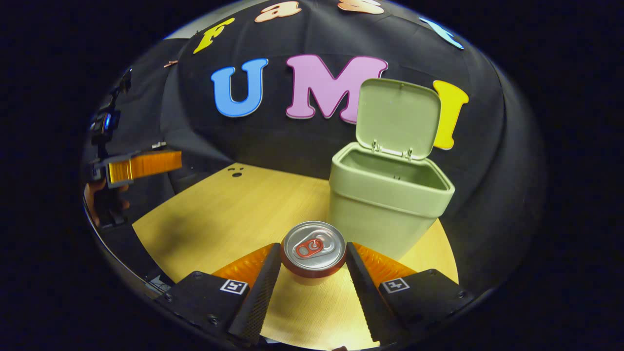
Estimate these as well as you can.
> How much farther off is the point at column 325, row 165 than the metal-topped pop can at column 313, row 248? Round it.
55 centimeters farther.
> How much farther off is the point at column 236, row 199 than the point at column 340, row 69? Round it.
18 centimeters farther.
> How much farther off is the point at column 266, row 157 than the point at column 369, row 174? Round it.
55 centimeters farther.
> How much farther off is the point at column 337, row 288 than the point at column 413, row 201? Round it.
10 centimeters farther.
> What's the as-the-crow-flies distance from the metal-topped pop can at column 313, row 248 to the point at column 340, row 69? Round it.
Best guess: 55 centimeters.
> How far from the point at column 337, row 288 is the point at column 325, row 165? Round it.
roughly 53 centimeters
